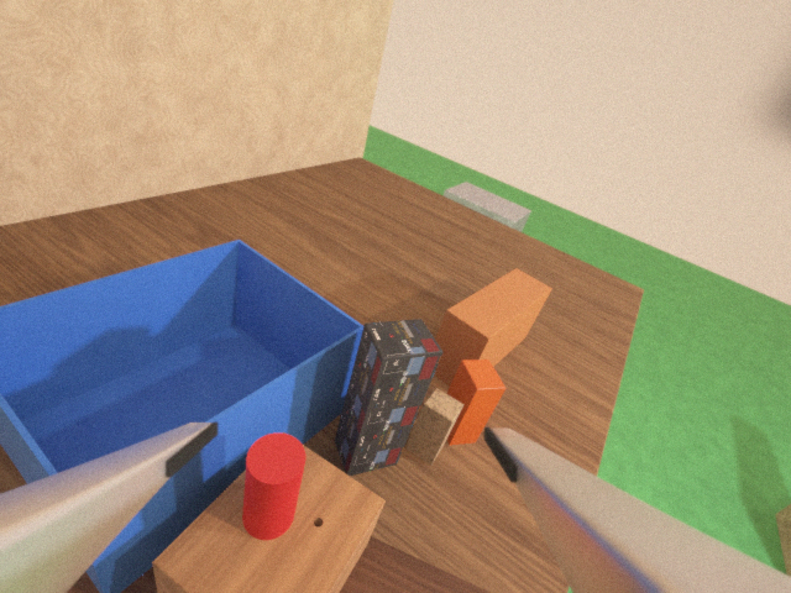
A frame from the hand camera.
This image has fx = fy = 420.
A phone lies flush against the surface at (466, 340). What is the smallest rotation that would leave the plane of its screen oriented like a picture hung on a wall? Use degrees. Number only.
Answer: 0
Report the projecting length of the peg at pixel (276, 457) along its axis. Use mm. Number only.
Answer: 63
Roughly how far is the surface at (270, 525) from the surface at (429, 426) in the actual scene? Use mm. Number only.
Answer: 177
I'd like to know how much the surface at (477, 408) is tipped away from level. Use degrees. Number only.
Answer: 90
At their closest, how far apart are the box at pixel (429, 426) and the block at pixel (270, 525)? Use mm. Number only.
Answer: 99
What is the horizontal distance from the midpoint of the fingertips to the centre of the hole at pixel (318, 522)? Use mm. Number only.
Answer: 47
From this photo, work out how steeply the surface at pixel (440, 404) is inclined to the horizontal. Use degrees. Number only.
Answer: 1
